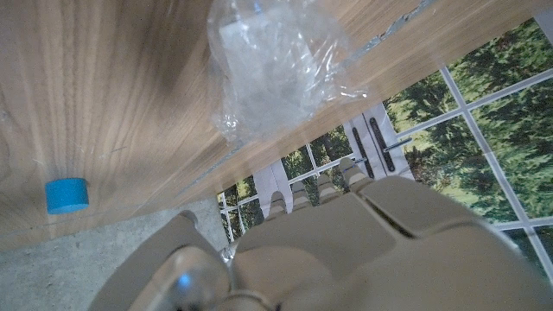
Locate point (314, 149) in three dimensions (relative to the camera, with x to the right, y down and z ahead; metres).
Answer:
(0.125, -0.028, 0.570)

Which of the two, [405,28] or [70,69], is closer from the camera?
[70,69]

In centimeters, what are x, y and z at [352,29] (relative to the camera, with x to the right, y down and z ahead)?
(7.6, -11.4, 18.3)

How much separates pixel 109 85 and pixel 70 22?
0.050m

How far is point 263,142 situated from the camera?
1.378 ft

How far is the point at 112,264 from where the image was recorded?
2.105 feet

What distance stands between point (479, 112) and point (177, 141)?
51.8cm

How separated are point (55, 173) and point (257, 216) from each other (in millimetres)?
588

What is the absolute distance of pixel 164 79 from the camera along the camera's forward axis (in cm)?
15.9

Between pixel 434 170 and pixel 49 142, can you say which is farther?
pixel 434 170

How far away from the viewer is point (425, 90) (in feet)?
1.296

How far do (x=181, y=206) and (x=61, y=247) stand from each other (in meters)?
0.358

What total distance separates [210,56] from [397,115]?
16.93 inches

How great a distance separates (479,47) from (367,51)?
0.290m

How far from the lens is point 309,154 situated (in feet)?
1.903

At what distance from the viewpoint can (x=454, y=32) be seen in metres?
0.259

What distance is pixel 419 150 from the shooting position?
40.5 centimetres

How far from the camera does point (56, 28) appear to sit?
0.102 m

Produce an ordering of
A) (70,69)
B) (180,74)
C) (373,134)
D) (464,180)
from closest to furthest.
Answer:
(70,69) < (180,74) < (464,180) < (373,134)

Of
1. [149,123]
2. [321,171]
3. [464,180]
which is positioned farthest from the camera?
[321,171]

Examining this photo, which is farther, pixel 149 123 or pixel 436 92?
pixel 436 92

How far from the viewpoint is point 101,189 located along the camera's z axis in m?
0.340

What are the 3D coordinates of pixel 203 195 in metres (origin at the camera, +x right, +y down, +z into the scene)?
(-0.285, 0.136, 0.799)
